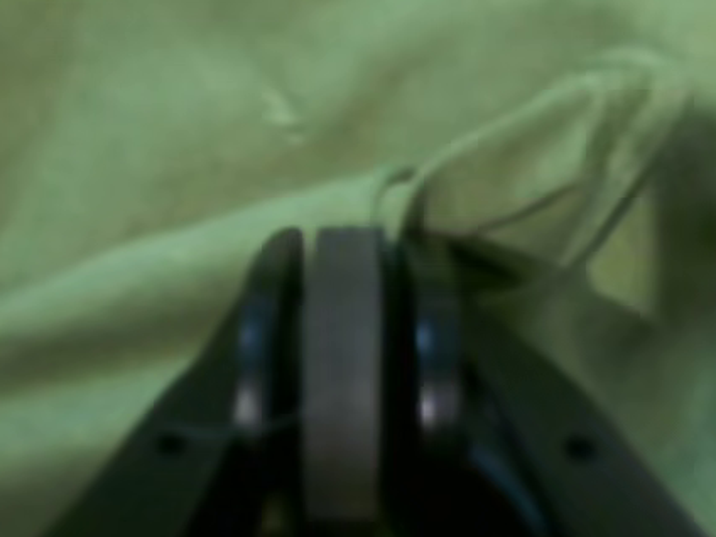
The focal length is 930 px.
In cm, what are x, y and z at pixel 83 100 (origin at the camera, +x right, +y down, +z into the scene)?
(-4.3, -2.6, 14.9)

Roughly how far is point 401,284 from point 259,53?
0.174ft

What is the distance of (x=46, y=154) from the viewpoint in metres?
0.153

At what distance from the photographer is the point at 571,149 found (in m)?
0.126

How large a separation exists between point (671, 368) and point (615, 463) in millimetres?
55

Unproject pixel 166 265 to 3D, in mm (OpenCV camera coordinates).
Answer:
(-30, 0, 149)

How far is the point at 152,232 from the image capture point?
15.1cm

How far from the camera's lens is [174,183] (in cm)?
14.8

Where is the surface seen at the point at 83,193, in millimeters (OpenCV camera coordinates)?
(-44, -12, 153)

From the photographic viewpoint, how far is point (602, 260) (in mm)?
130

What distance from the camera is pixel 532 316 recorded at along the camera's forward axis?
5.24 inches

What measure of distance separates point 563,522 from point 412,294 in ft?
0.115

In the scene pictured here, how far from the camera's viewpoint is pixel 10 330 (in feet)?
0.519

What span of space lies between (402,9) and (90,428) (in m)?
0.085

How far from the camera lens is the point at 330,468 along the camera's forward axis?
8.8 centimetres

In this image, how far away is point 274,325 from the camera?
0.096 meters
